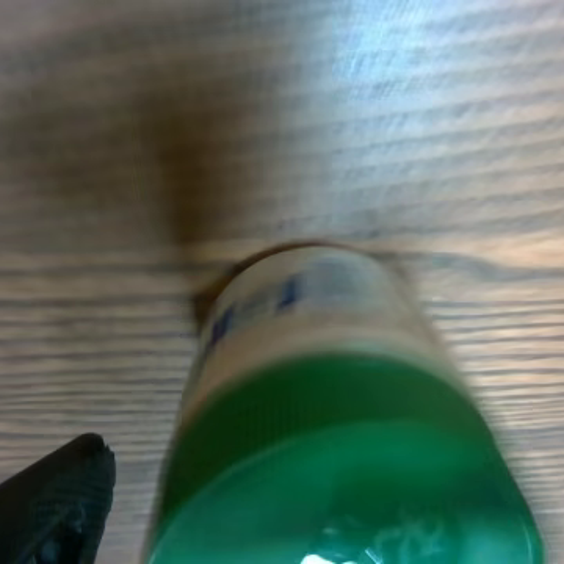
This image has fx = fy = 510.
- gap fingertips the green-lidded jar: 2.9 cm
